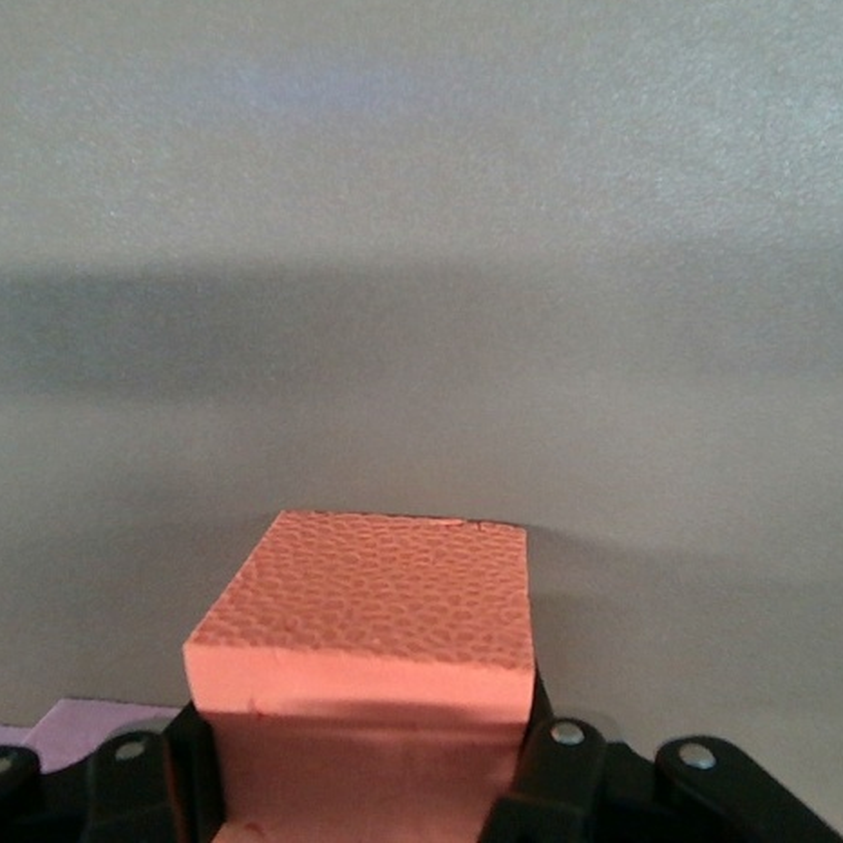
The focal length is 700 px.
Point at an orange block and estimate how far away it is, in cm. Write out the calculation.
Position in the image: (360, 666)
Endpoints: (189, 677), (532, 677)
Size in pixels = 532 - 189 = 343 px
Actual size ≈ 5.5 cm
Depth = focal length * actual size / size in pixels = 700 * 5.5 / 343 = 11.2 cm
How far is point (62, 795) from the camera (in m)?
0.10
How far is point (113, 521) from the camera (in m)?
0.17
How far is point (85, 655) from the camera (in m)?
0.18
